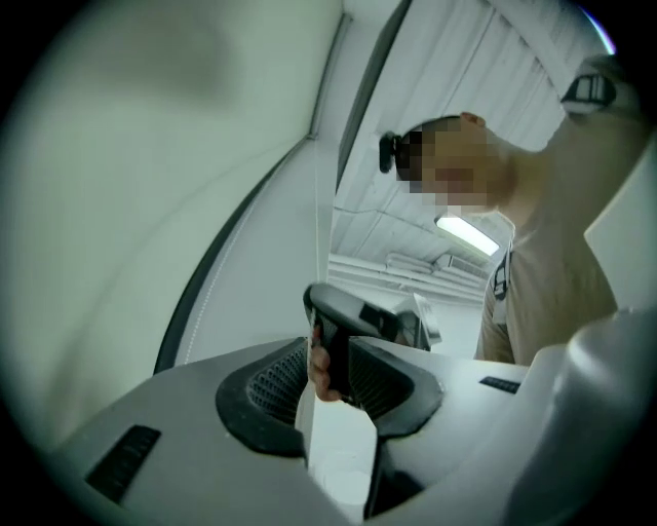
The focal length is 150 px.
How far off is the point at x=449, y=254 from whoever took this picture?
2.14m
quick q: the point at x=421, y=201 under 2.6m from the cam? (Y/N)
Y
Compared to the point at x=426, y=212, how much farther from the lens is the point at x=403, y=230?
0.26m
